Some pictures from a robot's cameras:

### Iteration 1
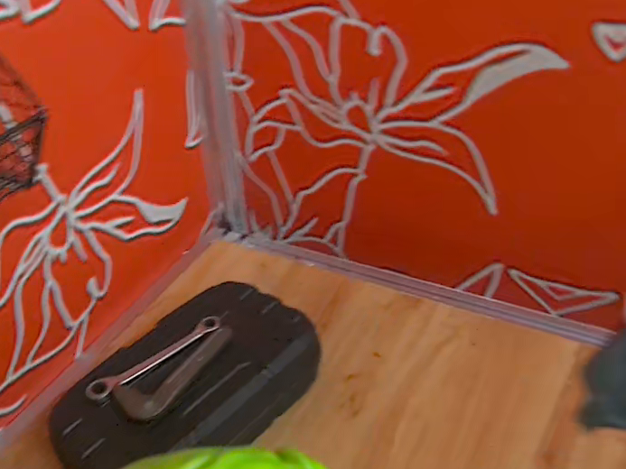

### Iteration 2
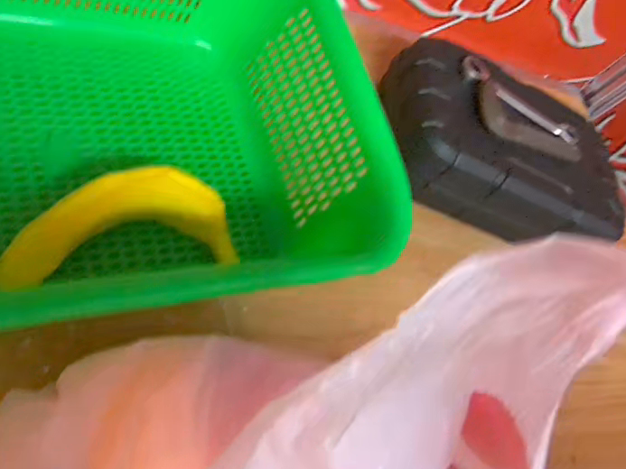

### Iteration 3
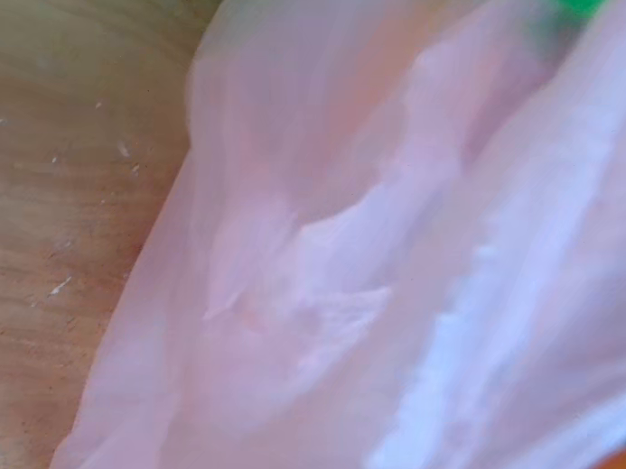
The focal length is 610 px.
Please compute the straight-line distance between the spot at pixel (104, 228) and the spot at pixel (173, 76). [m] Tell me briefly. Straight line: 0.064 meters.
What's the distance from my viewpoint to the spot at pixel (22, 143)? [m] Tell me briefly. Maybe 0.205 meters.
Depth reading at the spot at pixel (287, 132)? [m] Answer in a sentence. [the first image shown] The spot at pixel (287, 132) sits about 0.787 meters away.
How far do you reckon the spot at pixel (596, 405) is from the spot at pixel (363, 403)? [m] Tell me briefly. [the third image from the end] Somewhere around 0.445 meters.
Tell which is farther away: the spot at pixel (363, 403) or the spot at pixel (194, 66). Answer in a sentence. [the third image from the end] That would be the spot at pixel (194, 66).
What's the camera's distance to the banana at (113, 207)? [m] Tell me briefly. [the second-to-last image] 0.345 meters or so.
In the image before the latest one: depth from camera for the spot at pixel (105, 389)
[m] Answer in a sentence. I'd say 0.249 meters.
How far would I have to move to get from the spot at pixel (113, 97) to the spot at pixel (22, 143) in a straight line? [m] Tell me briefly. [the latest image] 0.038 meters
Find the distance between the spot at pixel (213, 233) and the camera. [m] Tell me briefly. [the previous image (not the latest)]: Depth: 0.395 meters.
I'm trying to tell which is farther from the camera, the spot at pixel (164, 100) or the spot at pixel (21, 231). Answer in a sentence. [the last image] The spot at pixel (164, 100) is more distant.
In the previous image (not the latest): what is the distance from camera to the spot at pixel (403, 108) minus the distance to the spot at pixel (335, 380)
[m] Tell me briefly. Around 0.364 meters, I think.
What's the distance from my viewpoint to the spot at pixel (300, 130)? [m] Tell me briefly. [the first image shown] Close to 0.778 meters.
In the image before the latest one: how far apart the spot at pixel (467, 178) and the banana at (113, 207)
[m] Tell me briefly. Best guess: 0.301 meters.
